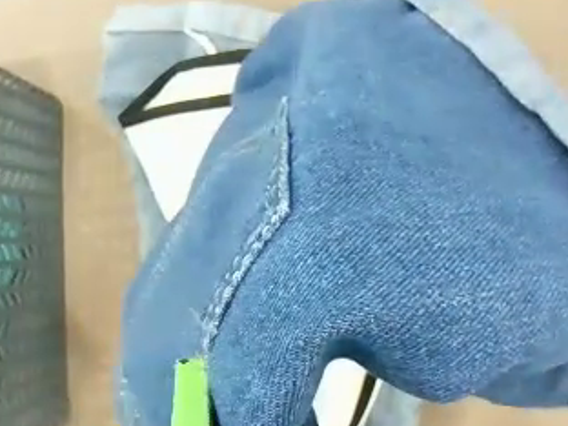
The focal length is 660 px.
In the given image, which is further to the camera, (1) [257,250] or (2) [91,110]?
(2) [91,110]

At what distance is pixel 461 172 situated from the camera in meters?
0.140

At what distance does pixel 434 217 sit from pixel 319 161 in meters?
0.026

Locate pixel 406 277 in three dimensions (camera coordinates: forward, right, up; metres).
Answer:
(0.130, 0.024, -0.013)

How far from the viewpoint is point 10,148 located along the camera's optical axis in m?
0.441

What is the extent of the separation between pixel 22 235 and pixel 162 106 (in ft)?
0.450

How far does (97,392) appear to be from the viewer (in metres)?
0.502

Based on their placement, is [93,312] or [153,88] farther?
[93,312]

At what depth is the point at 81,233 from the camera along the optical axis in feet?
1.676

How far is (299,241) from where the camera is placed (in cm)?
12.9

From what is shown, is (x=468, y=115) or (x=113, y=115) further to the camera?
(x=113, y=115)

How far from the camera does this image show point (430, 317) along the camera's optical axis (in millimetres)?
129

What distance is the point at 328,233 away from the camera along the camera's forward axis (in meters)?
0.130

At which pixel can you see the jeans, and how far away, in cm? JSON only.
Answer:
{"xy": [412, 221], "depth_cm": 13.4}

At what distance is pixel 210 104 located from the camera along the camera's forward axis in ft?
1.460

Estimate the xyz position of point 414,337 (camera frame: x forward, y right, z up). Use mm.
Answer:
(130, 26, -25)

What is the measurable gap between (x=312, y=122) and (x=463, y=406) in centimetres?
36.0

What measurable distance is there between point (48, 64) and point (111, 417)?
0.295 m
